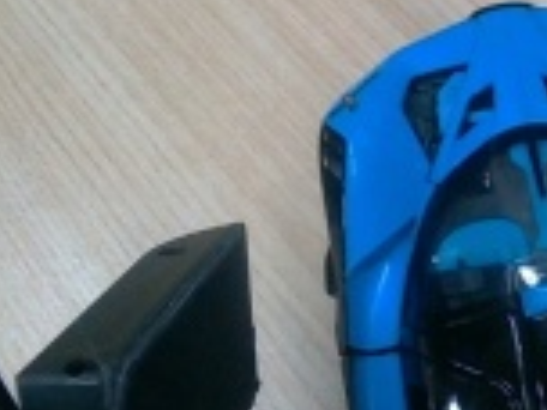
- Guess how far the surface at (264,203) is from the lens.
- about 0.152 m
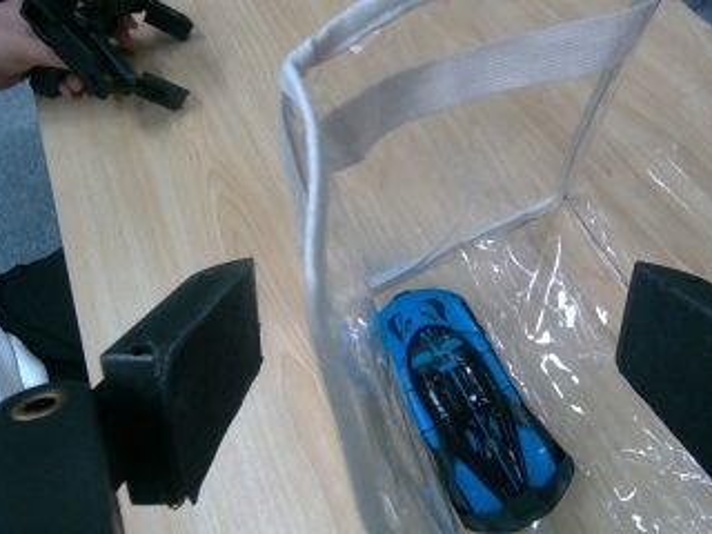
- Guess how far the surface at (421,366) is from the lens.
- about 0.290 m
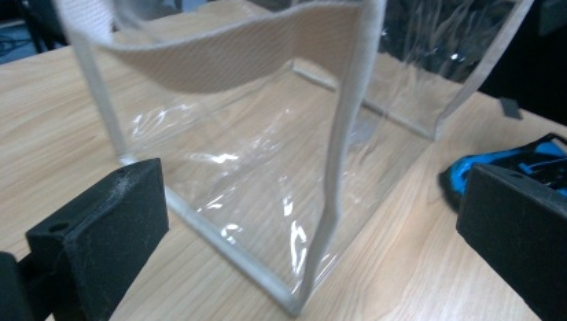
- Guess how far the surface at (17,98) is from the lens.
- about 0.316 m
